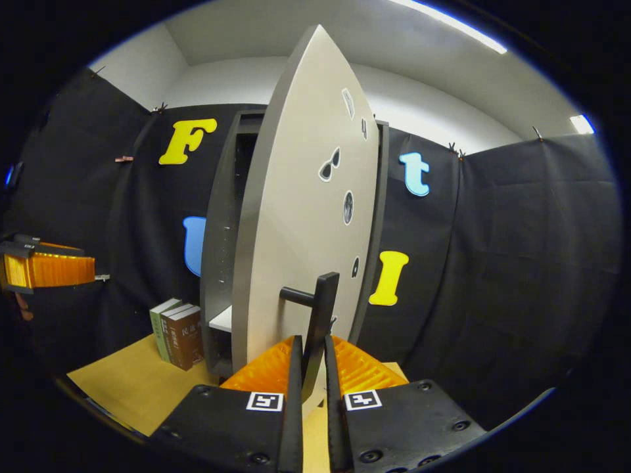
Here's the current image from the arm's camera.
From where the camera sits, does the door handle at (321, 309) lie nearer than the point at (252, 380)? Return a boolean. false
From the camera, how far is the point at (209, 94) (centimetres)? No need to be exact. around 82 cm
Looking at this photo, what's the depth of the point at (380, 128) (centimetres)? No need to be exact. around 46 cm
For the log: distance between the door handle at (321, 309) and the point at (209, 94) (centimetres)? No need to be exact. around 134 cm
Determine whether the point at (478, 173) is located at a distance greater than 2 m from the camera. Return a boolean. false
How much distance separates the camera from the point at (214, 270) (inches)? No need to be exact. around 20 in
